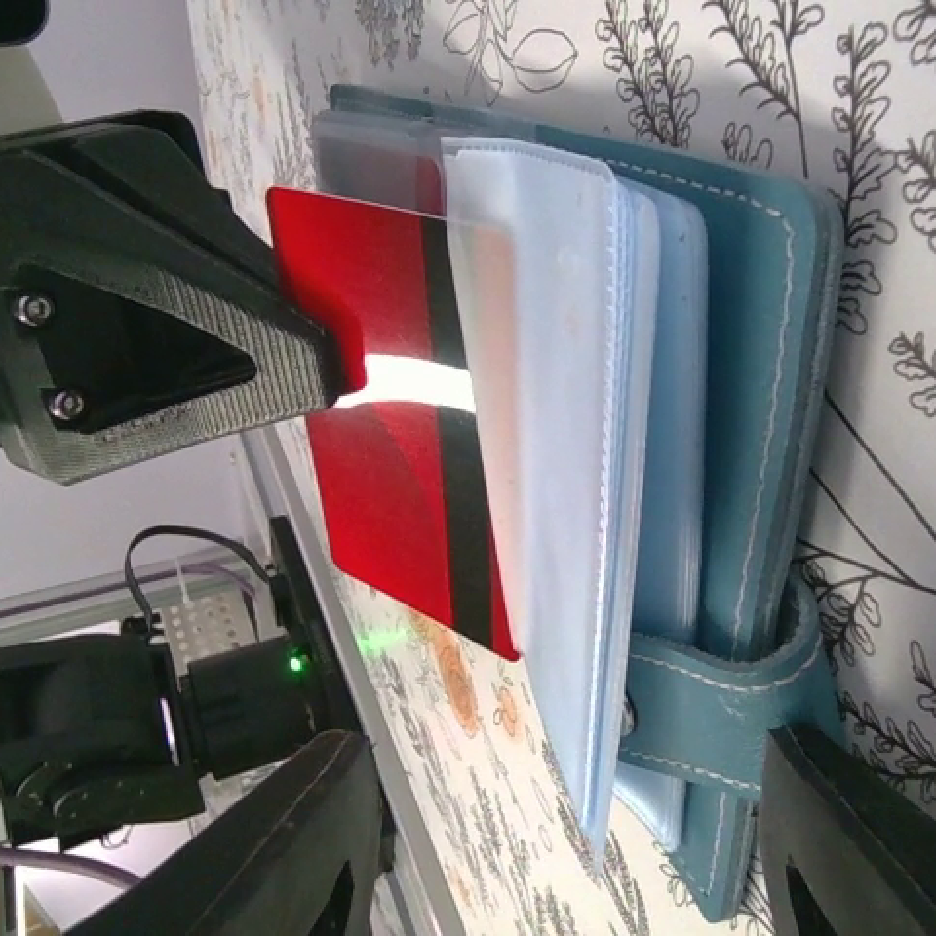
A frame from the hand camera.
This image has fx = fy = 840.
1. Are the gripper fingertips closer than 18 centimeters to the red credit card at pixel x=361, y=252?
yes
2. What translation, sideways and vertical only, points the jaws at the card holder at pixel x=775, y=262 (centimetres)? Roughly is fine.
2 centimeters to the right, 6 centimeters up
3. How far must I push the gripper forward so the fingertips line up with the card holder at pixel x=775, y=262 (centimetres)? Roughly is fine.
1 centimeter
